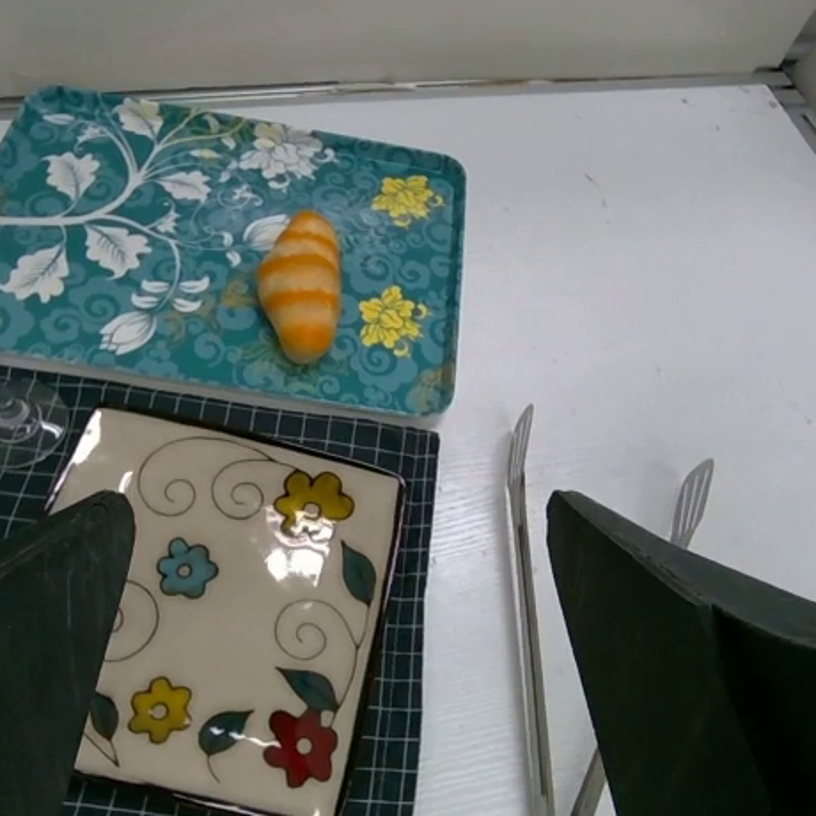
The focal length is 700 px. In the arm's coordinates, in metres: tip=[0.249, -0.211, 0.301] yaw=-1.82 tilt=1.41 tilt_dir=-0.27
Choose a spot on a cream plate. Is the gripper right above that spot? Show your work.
Cream plate: at (247, 621)
Spot straight below the gripper: (291, 701)
Error right in the image ≈ -0.027 m
Error up in the image ≈ 0.045 m
Image right, in the arm's axes = (cos(yaw), sin(yaw)) = (cos(-1.82), sin(-1.82)) = (-0.247, -0.969)
Image up, in the arm's axes = (-sin(yaw), cos(yaw)) = (0.969, -0.247)
Move = error right × image right + error up × image up = -0.027 × (-0.247, -0.969) + 0.045 × (0.969, -0.247) = (0.050, 0.015) m
New position = tip + move = (0.249, -0.211) + (0.050, 0.015) = (0.299, -0.196) m
Length of the move = √(0.050² + 0.015²) = 0.052 m
Lined up (within 0.02 m)? 0.052 ≥ 0.02, so no
